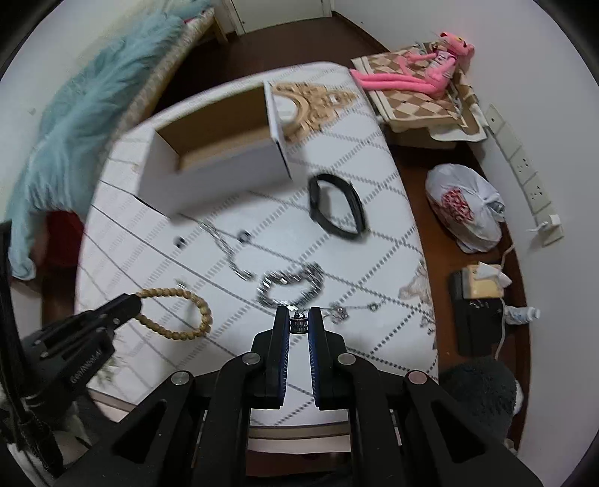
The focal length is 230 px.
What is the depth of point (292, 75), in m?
0.333
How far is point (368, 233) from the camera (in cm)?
22.9
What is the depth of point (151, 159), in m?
0.247
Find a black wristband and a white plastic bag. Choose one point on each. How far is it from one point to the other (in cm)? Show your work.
Black wristband: pixel (340, 183), depth ≈ 23.2 cm
White plastic bag: pixel (462, 198), depth ≈ 46.9 cm
Gap across the image ≈ 38.5 cm
Depth gap = 46.9 - 23.2 = 23.7 cm
Distance = sqrt(gap across the image^2 + depth gap^2) = sqrt(38.5^2 + 23.7^2) = 45.2 cm
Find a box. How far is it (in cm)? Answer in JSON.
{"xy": [213, 168], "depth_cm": 21.4}
